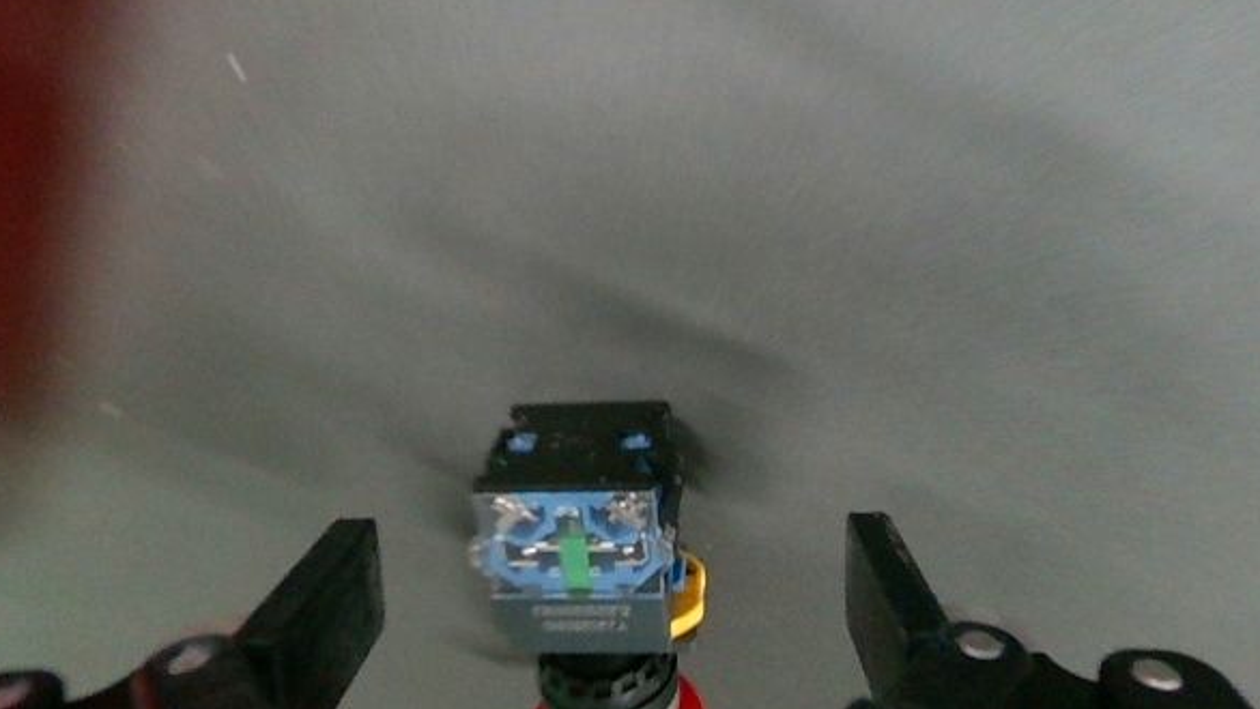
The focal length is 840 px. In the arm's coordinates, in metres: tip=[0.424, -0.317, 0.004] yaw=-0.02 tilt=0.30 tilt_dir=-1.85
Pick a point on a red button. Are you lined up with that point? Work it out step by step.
Red button: at (588, 563)
Where the gripper would land: (616, 573)
Error right in the picture: about -0.001 m
Error up in the picture: about 0.021 m
Picture right, in the arm's axes = (cos(yaw), sin(yaw)) = (cos(-0.02), sin(-0.02)) = (1.000, -0.020)
Picture up, in the arm's axes = (-sin(yaw), cos(yaw)) = (0.020, 1.000)
Move = error right * picture right + error up * picture up = -0.001 * (1.000, -0.020) + 0.021 * (0.020, 1.000) = (-0.001, 0.021) m
Goal = tip + move = (0.424, -0.317) + (-0.001, 0.021) = (0.423, -0.296) m
Length of the move = sqrt((-0.001)^2 + 0.021^2) = 0.021 m
Lined up (within 0.02 m)? 0.021 >= 0.02, so no
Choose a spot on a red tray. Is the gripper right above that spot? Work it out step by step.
Red tray: at (39, 56)
Where the gripper would land: (616, 573)
Error right in the picture: about -0.102 m
Error up in the picture: about 0.099 m
Picture right, in the arm's axes = (cos(yaw), sin(yaw)) = (cos(-0.02), sin(-0.02)) = (1.000, -0.020)
Picture up, in the arm's axes = (-sin(yaw), cos(yaw)) = (0.020, 1.000)
Move = error right * picture right + error up * picture up = -0.102 * (1.000, -0.020) + 0.099 * (0.020, 1.000) = (-0.100, 0.101) m
Goal = tip + move = (0.424, -0.317) + (-0.100, 0.101) = (0.324, -0.216) m
Length of the move = sqrt((-0.100)^2 + 0.101^2) = 0.142 m
Lined up (within 0.02 m)? 0.142 >= 0.02, so no
